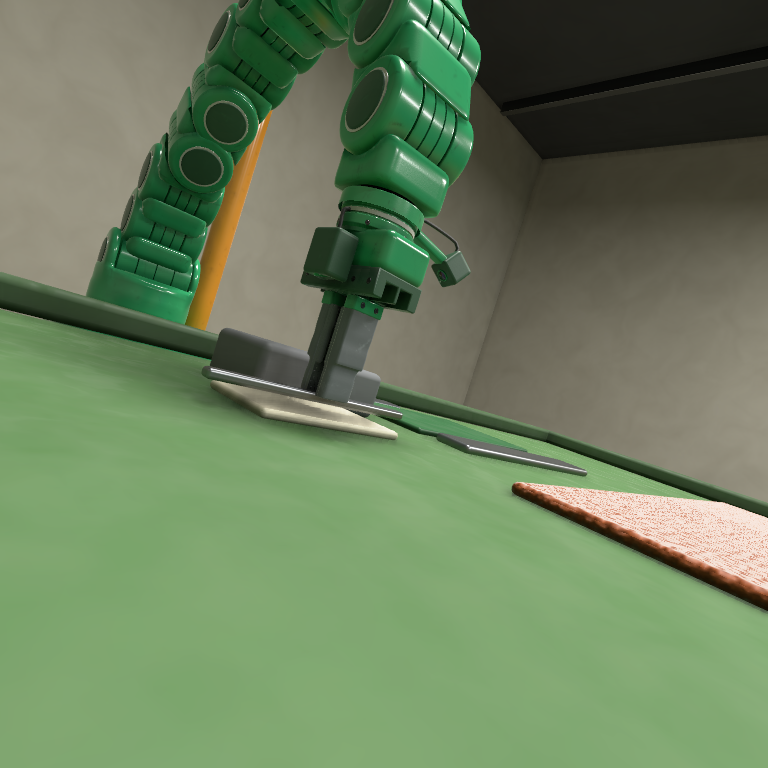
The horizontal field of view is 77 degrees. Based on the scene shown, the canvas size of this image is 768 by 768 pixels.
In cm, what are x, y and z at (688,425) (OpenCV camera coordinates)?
(302.3, 41.2, 474.2)

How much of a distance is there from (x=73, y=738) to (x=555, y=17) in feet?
17.917

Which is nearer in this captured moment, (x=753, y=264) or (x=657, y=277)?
(x=753, y=264)

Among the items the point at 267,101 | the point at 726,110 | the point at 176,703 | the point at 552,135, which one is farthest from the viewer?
the point at 552,135

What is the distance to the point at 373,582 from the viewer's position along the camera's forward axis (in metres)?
0.133

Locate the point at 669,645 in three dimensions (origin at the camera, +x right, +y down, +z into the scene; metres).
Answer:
(0.093, 0.085, 0.155)

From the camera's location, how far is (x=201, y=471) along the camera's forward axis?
7.06 inches

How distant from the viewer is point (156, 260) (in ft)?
2.742

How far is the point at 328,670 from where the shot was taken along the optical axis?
0.090m

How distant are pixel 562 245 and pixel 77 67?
519.4 centimetres

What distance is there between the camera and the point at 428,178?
0.365m

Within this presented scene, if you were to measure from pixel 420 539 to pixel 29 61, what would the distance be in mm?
3937

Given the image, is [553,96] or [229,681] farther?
[553,96]

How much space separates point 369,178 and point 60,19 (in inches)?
149.65

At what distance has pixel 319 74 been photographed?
13.389ft

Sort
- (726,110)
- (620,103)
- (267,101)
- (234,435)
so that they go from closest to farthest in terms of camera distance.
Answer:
(234,435) < (267,101) < (726,110) < (620,103)

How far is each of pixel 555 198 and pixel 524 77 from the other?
1650 millimetres

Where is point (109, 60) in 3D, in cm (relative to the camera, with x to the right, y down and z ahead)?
(-177.9, -209.7, 309.6)

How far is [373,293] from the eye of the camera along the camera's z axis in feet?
1.119

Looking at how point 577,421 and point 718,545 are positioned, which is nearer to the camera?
point 718,545

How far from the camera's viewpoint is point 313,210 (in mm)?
4348

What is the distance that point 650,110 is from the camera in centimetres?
493.6

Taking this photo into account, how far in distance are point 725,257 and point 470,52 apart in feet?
18.499
